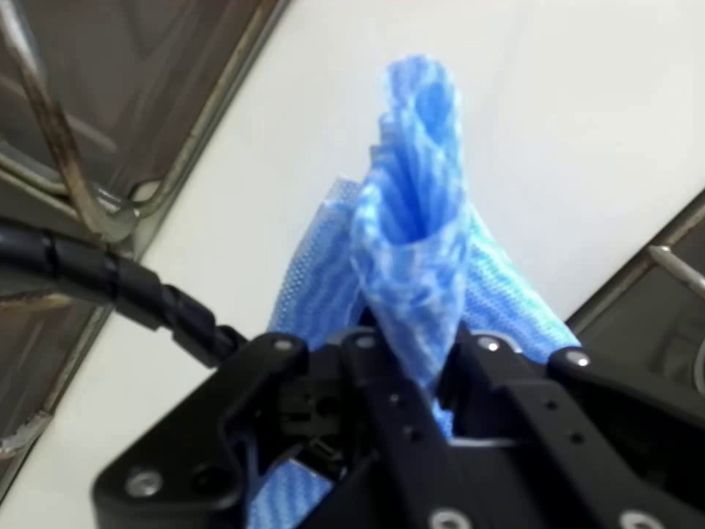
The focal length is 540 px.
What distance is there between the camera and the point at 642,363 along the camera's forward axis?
0.865ft

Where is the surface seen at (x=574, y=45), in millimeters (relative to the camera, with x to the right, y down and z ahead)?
(76, -75, 192)

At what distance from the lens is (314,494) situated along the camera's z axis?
0.373ft

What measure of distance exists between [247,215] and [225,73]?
54 mm

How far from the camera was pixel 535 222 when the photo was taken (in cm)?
22.1

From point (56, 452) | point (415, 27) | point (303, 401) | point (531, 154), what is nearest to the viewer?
point (303, 401)

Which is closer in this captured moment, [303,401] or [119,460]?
[119,460]

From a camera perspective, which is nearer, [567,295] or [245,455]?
[245,455]

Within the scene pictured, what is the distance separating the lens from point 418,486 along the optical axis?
7.5 centimetres

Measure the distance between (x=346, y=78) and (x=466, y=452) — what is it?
14.2cm

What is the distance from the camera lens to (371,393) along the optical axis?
102 millimetres

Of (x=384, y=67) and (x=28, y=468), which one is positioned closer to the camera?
(x=384, y=67)

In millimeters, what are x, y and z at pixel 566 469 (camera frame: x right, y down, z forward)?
(31, 30, 82)

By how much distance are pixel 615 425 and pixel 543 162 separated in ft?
0.400

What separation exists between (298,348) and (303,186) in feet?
0.331

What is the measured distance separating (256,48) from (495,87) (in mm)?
86

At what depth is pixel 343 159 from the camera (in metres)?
0.205

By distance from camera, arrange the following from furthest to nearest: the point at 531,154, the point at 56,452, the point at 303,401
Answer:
the point at 56,452 → the point at 531,154 → the point at 303,401

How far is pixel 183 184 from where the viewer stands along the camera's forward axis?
8.21 inches

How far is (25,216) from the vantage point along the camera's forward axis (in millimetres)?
215

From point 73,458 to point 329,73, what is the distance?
0.230 m

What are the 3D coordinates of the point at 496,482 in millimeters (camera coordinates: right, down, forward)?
(23, 35, 87)

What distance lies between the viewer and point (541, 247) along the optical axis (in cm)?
22.6
